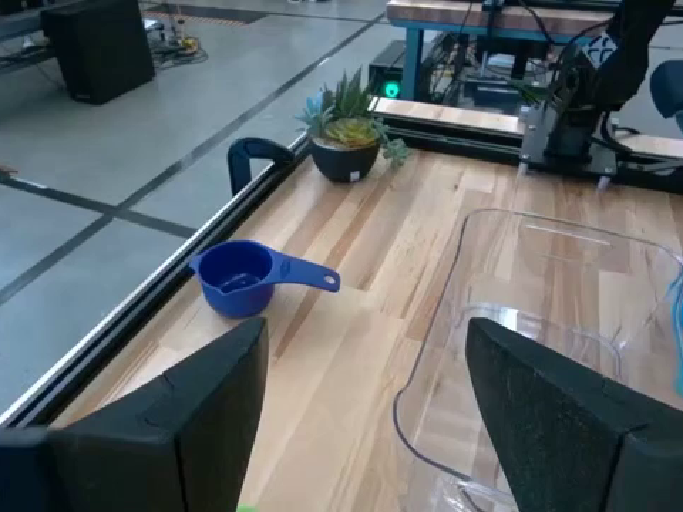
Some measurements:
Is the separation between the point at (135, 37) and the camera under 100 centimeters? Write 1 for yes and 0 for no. 0
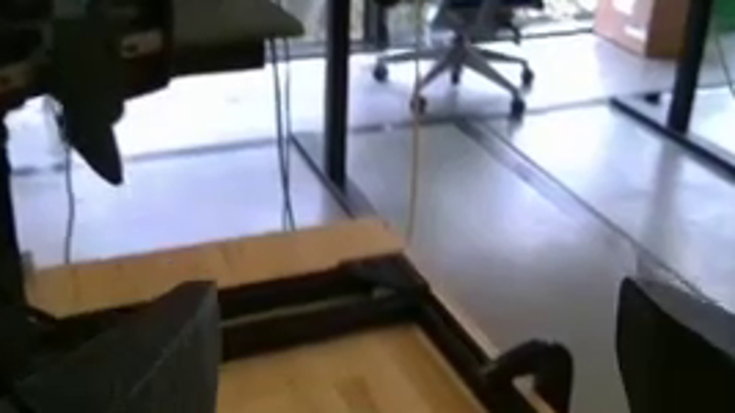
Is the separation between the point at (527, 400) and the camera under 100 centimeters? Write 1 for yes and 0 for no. 1
